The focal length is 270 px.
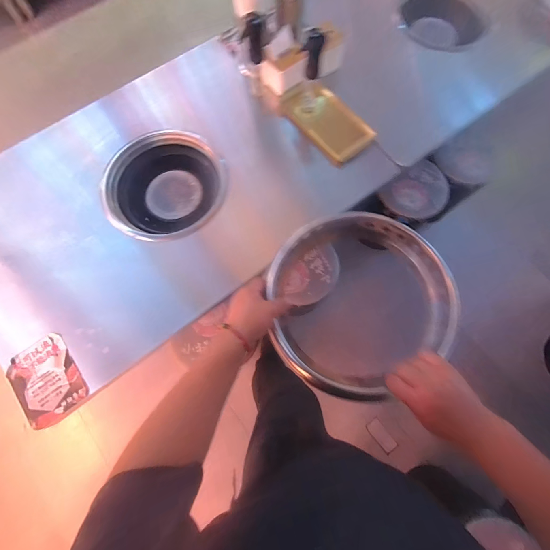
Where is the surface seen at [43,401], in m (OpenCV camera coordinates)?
(-0.566, 0.311, 0.650)

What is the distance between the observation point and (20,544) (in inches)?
40.59

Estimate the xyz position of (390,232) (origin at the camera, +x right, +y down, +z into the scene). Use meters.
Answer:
(0.224, -0.082, 0.515)

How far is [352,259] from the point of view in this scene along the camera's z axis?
1.227 meters

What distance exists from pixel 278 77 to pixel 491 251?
6.270ft

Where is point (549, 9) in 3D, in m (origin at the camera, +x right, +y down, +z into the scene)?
(1.147, -1.107, 1.108)

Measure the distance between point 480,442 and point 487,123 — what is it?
1.567m

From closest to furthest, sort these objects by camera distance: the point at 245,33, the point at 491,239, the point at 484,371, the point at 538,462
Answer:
the point at 538,462 < the point at 245,33 < the point at 484,371 < the point at 491,239

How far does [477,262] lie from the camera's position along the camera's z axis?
195.9 cm

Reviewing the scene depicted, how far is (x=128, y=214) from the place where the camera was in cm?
83.8

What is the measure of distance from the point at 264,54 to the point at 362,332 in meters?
1.132

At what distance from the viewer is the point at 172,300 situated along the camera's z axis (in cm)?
257.1

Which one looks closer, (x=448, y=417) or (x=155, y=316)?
(x=448, y=417)

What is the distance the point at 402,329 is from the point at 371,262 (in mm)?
331

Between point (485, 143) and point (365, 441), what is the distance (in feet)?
5.276

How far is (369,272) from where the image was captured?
1219 mm

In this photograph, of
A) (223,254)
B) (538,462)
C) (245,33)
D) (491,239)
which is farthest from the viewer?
(223,254)

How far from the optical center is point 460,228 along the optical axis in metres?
1.933

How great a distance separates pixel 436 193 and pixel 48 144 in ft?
5.160

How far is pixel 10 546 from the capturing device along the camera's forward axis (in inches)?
40.36

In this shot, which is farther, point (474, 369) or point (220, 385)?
point (474, 369)

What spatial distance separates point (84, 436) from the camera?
4.122ft

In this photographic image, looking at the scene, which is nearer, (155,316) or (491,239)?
(491,239)
